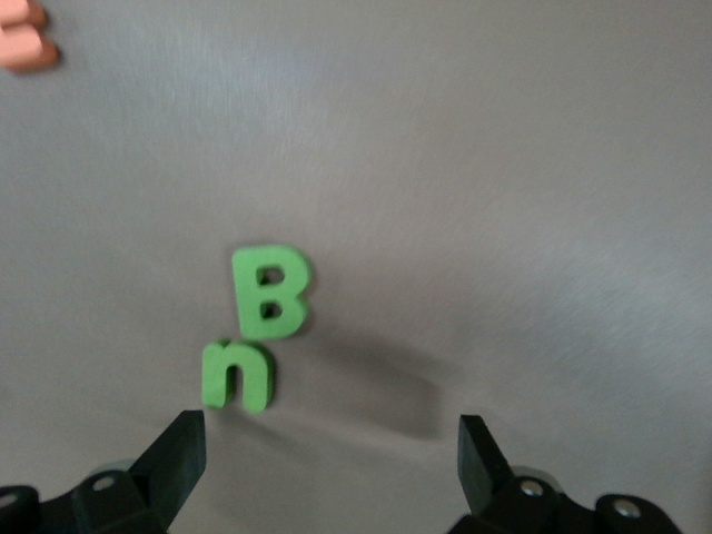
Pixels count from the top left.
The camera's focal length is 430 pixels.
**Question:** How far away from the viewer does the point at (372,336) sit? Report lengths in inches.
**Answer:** Somewhere near 6.3 inches.

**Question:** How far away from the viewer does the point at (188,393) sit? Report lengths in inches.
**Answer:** Somewhere near 6.5 inches.

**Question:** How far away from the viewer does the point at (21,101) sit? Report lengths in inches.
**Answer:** Somewhere near 5.9 inches.

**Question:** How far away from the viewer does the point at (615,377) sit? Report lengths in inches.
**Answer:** Somewhere near 6.4 inches.

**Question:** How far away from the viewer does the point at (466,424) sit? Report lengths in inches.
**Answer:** Somewhere near 5.4 inches.

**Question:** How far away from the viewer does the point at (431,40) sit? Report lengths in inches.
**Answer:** Somewhere near 5.7 inches.

